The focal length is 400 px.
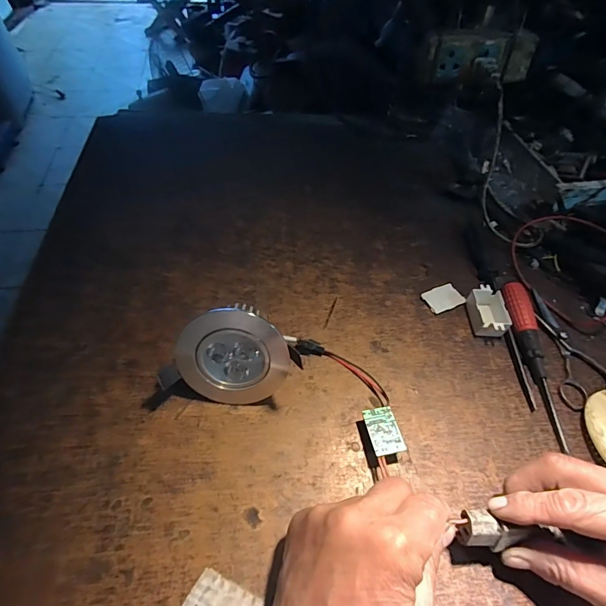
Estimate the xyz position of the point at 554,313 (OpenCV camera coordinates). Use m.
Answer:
(0.256, 0.011, 0.399)

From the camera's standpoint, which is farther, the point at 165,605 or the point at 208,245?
the point at 208,245

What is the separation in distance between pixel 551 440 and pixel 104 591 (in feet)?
1.101

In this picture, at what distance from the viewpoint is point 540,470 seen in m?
0.254

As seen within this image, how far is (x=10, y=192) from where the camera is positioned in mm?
1606

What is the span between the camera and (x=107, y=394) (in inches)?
12.14

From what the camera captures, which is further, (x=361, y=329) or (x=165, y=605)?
(x=361, y=329)

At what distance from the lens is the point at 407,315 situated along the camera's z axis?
382 millimetres

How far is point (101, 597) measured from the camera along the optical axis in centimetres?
23.2

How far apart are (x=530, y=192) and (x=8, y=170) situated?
2.026 metres

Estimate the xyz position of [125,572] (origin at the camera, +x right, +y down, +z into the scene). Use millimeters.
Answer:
(-109, 165, 241)

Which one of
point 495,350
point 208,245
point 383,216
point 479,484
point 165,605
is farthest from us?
point 383,216

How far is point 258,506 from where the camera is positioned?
0.885 ft

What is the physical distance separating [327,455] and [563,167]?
463 mm

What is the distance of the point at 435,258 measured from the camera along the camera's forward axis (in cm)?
43.0

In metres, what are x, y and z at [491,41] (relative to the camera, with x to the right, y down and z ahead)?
(0.224, -0.310, 0.471)

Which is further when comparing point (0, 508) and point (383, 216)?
point (383, 216)

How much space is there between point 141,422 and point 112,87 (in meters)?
2.467

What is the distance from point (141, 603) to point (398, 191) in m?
0.473

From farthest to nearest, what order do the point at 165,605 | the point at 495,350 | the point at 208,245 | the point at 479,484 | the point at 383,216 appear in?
1. the point at 383,216
2. the point at 208,245
3. the point at 495,350
4. the point at 479,484
5. the point at 165,605

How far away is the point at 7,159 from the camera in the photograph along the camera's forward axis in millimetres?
1741

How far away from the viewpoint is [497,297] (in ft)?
1.258

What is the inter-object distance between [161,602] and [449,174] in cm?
52.1
